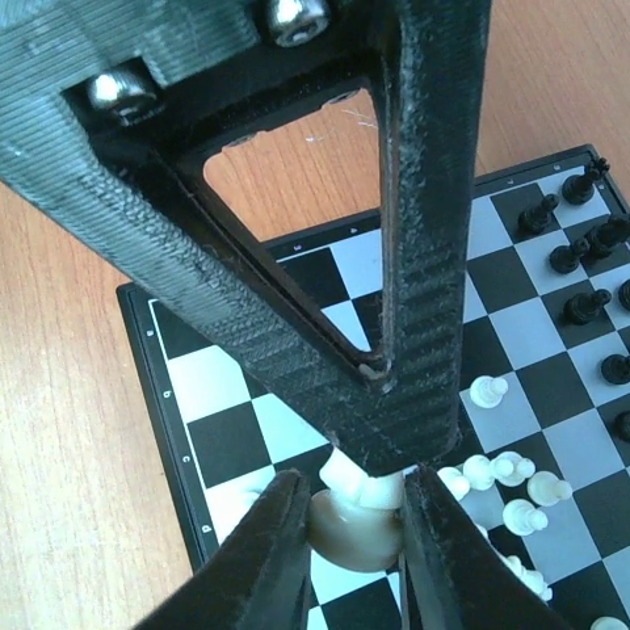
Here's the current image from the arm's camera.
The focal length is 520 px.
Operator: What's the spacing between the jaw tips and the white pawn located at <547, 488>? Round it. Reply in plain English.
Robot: The gap is 17 cm.
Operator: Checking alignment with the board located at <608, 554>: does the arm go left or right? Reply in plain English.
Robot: Right!
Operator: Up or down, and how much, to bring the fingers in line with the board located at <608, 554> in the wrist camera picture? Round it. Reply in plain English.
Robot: Move 13 cm down.
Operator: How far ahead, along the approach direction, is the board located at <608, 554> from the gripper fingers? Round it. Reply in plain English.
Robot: 10 cm ahead.
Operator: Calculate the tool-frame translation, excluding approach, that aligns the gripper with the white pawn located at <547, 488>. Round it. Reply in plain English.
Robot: Go 9 cm right and 10 cm down.
